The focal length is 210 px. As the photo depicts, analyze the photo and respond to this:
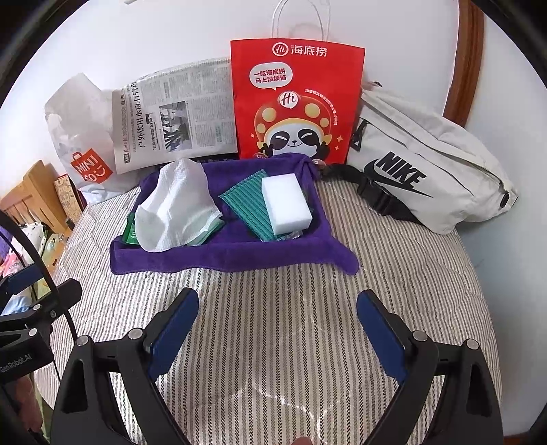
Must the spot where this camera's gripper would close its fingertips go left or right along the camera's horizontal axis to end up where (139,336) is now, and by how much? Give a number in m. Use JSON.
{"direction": "left", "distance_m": 0.055}

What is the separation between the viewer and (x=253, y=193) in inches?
12.66

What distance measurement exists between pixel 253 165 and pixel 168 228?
0.698 feet

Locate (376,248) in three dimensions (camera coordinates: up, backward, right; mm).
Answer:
(-25, -313, 159)

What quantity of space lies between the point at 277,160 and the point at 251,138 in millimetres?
69

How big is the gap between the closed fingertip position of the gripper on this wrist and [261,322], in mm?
139

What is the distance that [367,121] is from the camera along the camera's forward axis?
0.333 m

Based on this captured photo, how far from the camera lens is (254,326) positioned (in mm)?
241

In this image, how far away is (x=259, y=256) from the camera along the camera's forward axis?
278 millimetres

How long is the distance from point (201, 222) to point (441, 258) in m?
0.422

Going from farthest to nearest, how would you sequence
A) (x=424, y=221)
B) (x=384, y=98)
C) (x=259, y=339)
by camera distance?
1. (x=424, y=221)
2. (x=384, y=98)
3. (x=259, y=339)

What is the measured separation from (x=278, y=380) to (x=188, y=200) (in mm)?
278

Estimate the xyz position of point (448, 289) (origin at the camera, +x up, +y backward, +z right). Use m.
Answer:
(-0.095, -0.259, 0.285)

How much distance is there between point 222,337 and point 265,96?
0.387 metres

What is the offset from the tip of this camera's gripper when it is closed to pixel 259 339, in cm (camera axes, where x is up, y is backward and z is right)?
(-9.2, -10.1, -2.4)

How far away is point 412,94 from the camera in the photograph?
0.373m

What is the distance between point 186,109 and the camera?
0.326 m

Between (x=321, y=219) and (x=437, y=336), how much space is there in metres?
0.256

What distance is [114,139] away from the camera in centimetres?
29.8

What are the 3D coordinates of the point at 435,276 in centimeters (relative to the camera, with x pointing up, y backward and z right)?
(-7.3, -27.5, 26.3)

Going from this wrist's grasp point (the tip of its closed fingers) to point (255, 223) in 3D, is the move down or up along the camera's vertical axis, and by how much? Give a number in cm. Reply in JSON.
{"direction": "up", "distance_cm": 4.9}

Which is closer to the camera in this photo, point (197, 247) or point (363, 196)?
point (197, 247)

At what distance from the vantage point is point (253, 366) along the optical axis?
20.8 centimetres

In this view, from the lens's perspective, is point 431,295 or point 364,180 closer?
point 431,295

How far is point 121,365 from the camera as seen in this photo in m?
0.046

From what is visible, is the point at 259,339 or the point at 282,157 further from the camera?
the point at 282,157

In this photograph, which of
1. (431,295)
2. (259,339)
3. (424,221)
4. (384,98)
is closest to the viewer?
(259,339)
